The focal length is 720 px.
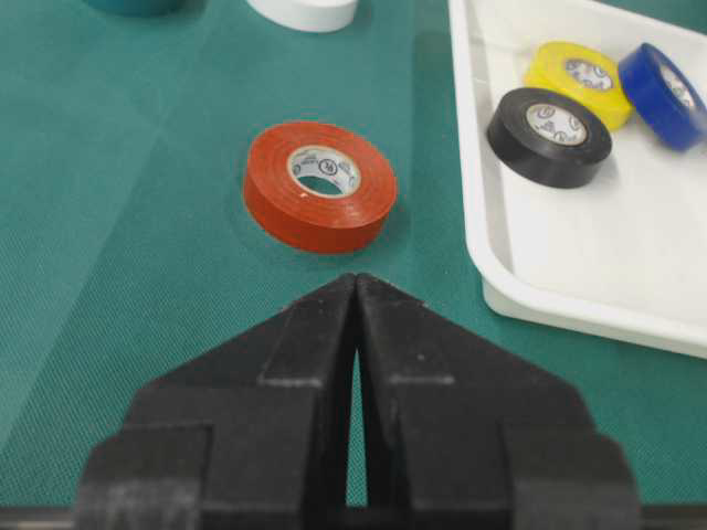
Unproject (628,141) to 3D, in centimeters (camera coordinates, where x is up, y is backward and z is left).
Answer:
(8.3, -44.4, -17.3)

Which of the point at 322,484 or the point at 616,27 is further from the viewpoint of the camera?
the point at 616,27

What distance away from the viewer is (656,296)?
13.98 inches

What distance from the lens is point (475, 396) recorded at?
0.064 metres

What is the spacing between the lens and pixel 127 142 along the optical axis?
364 millimetres

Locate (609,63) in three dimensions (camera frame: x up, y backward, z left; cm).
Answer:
(13.7, -46.3, -16.8)

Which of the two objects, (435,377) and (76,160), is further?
(76,160)

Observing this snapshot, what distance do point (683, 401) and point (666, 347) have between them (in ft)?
0.079

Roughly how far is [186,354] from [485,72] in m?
0.288

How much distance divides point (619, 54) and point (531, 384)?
0.484m

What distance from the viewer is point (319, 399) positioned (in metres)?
0.066

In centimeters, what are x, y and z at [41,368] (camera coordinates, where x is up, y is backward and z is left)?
(-3.5, -27.2, 11.7)

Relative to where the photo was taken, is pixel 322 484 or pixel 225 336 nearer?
pixel 322 484

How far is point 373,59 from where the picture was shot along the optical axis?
0.451 m

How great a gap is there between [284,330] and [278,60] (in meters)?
0.374

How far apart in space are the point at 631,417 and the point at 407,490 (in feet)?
0.897

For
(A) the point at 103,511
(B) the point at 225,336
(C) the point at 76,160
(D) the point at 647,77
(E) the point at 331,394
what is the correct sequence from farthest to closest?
(D) the point at 647,77, (C) the point at 76,160, (B) the point at 225,336, (E) the point at 331,394, (A) the point at 103,511

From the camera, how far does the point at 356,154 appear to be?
0.357 metres

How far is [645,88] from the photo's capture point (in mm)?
430

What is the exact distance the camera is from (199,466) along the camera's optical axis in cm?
5.7

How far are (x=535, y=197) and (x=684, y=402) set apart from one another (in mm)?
132

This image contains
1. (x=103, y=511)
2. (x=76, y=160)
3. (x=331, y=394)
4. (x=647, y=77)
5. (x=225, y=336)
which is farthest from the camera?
(x=647, y=77)

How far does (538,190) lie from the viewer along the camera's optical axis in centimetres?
39.2
